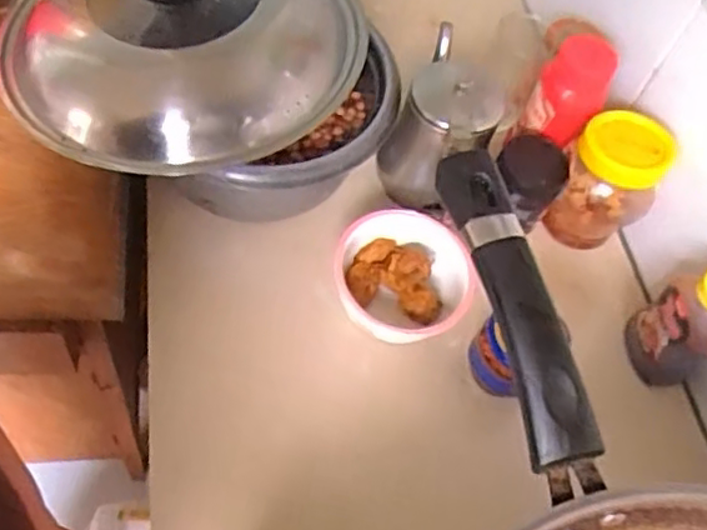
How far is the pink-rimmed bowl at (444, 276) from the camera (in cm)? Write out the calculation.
Edge pixels: (334, 278), (476, 278)
True size: about 12.9 cm
Size in pixels = 476 - 334 = 142 px
Focal length: about 750 px
Depth = focal length * true size / size in pixels = 750 * 12.9 / 142 = 68.1 cm
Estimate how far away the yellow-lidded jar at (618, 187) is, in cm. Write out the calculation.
Edge pixels: (648, 114), (573, 249)
True size: about 15.0 cm
Size in pixels = sqrt((648 - 573)^2 + (249 - 114)^2) = 154 px
Depth = focal length * true size / size in pixels = 750 * 15.0 / 154 = 73.1 cm
